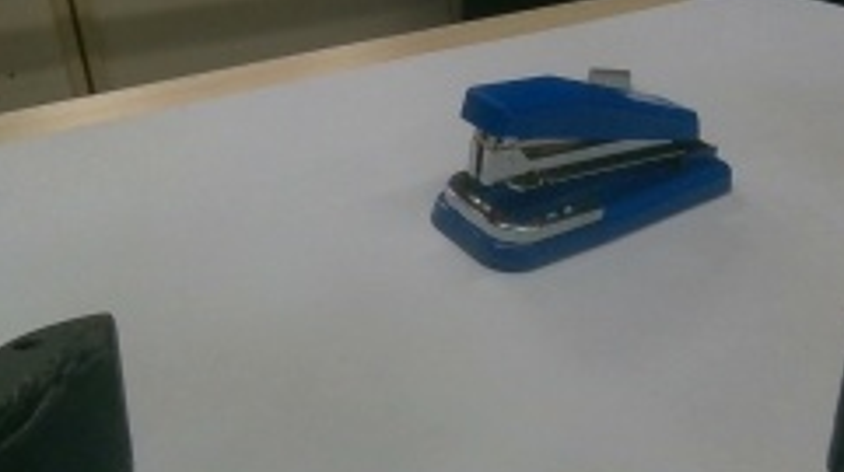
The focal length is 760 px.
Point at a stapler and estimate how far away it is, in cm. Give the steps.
Pixel: (597, 162)
Opposite edges: (434, 204), (687, 109)
Size in the image = √((687 - 434)² + (204 - 109)²) = 270 px
True size ≈ 11.5 cm
Depth = focal length × true size / size in the image = 760 × 11.5 / 270 = 32.4 cm
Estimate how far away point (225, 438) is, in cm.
21.8
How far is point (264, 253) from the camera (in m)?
0.297
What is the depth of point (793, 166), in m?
0.363
